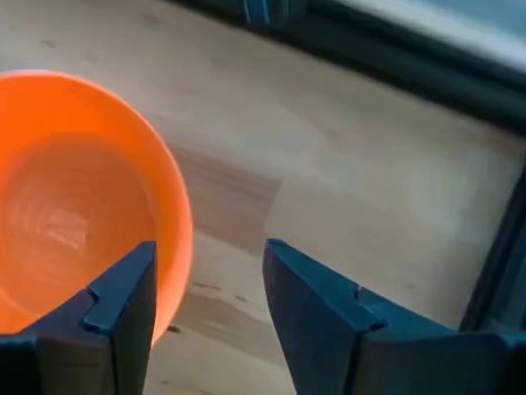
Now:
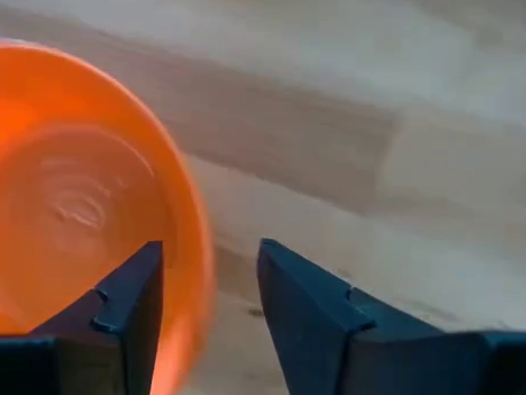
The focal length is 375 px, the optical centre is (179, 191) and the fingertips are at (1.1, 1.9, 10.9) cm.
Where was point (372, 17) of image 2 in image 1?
[261, 113]
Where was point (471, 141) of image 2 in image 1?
[324, 203]
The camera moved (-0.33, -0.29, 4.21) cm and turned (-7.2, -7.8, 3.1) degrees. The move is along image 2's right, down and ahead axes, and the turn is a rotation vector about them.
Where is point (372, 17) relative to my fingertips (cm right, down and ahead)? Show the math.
Match in image 1: (261, 113)
Lens distortion: small
Corrected for the turn = (261, 113) rotated by (7.2, 7.8, -3.1) degrees = (315, 52)
Disparity in x = 315 - 372 = -57 px
Pixels from centre = 315 - 179 = 136 px
Depth = (focal length * move right - pixels from centre * move ahead) / disparity = (375 * (-0.33) - 136 * 4.21) / (-57) = (-123.75 - 572.56) / (-57) = -696.31 / (-57) = 12.2 cm
Right of the camera = (x - centre x) * depth / focal length = (372 - 179) * 12.2 / 375 = 6.3 cm
Down from the camera = (y - centre y) * depth / focal length = (17 - 191) * 12.2 / 375 = -5.7 cm
From the fingertips = (right, down, depth) - fingertips = (6.3, -5.7, 12.2) - (1.1, 1.9, 10.9) = (5.2, -7.6, 1.3) cm
Between the fingers? no
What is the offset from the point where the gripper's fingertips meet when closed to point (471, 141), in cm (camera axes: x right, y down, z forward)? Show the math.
Match in image 1: (324, 203)
Lens distortion: small
Corrected for the turn = (324, 203) rotated by (7.2, 7.8, -3.1) degrees = (387, 145)
Disparity in x = 387 - 471 = -84 px
Pixels from centre = 387 - 179 = 208 px
Depth = (focal length * move right - pixels from centre * move ahead) / disparity = (375 * (-0.33) - 208 * 4.21) / (-84) = (-123.75 - 875.68) / (-84) = -999.43 / (-84) = 11.9 cm
Right of the camera = (x - centre x) * depth / focal length = (471 - 179) * 11.9 / 375 = 9.3 cm
Down from the camera = (y - centre y) * depth / focal length = (141 - 191) * 11.9 / 375 = -1.6 cm
From the fingertips = (right, down, depth) - fingertips = (9.3, -1.6, 11.9) - (1.1, 1.9, 10.9) = (8.2, -3.5, 1.0) cm
Between the fingers? no
